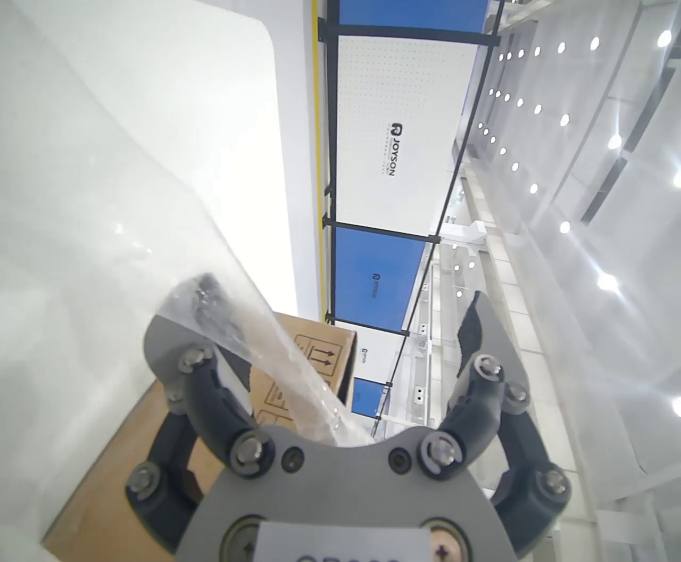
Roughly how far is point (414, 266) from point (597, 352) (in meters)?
6.795

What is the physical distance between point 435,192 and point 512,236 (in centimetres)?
767.7

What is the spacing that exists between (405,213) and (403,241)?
30.0cm

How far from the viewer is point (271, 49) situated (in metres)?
0.281

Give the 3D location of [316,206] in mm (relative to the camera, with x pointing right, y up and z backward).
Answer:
(-282, 692, -2360)

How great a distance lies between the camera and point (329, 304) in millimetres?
3452

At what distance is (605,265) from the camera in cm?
582.4

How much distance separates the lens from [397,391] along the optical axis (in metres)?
6.895

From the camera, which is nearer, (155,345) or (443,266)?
(155,345)

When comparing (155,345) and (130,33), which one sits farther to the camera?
(130,33)

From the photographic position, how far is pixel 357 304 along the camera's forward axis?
3.296m

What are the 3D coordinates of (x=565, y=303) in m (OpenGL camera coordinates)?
(6.111, -0.639, -6.892)

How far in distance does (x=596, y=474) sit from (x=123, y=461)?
9567mm

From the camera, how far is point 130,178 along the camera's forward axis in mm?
168

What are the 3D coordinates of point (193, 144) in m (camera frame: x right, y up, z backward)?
(-0.134, 0.118, -0.213)

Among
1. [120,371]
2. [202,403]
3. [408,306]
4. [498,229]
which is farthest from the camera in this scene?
[498,229]

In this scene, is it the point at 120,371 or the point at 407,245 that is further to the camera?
the point at 407,245

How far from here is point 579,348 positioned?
6.526 meters

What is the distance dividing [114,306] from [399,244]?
8.266ft

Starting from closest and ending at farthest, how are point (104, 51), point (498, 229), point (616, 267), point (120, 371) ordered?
1. point (104, 51)
2. point (120, 371)
3. point (616, 267)
4. point (498, 229)

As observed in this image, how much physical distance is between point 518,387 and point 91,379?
0.254 m

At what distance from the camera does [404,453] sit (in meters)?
0.063

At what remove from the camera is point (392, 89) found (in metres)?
1.773
